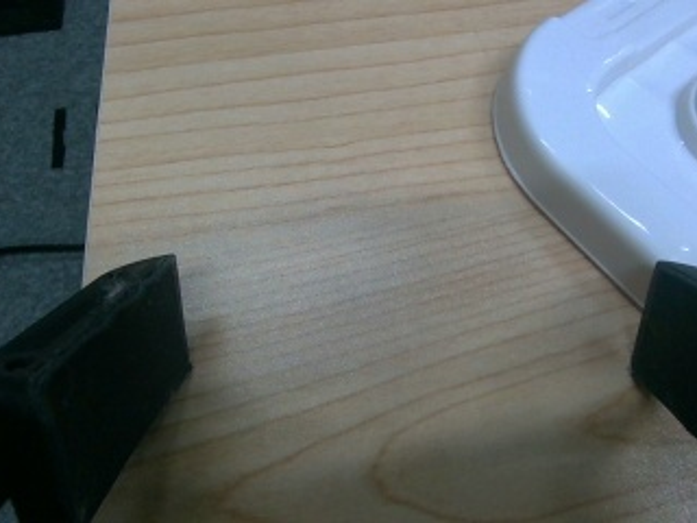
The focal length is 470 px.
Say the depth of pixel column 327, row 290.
0.106 m.
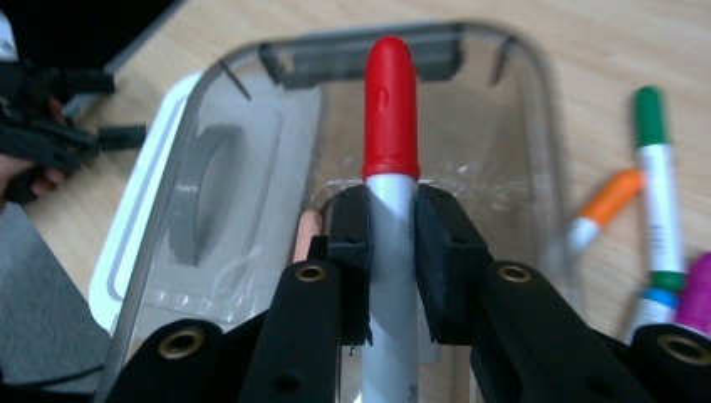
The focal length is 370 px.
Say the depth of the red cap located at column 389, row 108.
0.103 m.
